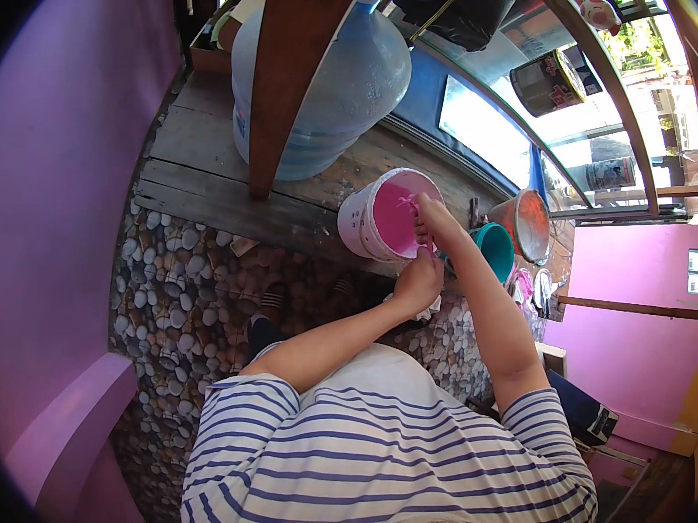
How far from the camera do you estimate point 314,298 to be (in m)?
1.339

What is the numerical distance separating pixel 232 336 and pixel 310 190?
3.180 ft

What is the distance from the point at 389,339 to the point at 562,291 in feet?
3.445

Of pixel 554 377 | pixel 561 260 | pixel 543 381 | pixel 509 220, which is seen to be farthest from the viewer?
pixel 554 377

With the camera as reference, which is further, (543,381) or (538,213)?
(538,213)

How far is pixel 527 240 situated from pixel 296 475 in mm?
975

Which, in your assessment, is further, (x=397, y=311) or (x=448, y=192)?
(x=448, y=192)

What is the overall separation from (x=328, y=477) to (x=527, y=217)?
3.288ft

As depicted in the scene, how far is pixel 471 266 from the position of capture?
1.238ft

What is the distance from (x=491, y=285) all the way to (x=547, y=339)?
255.3 centimetres

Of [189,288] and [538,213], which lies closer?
[538,213]

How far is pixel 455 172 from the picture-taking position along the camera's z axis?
2.578ft

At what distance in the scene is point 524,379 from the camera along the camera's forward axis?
0.299m

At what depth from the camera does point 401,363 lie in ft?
1.278

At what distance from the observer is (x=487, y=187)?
0.811 m

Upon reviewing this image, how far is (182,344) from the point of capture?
3.784ft

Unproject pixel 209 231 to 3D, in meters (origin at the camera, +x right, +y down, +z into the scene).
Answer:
(-0.672, -0.140, 1.164)

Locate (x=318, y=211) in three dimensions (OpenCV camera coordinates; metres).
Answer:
(-0.073, -0.119, 0.631)

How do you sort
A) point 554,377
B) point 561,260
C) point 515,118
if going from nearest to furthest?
point 515,118 → point 561,260 → point 554,377

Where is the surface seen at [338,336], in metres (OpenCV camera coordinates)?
(-0.015, 0.103, 0.359)

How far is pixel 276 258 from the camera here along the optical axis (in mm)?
1293

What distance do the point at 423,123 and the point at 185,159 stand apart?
649mm

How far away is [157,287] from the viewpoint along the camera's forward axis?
108.7 cm
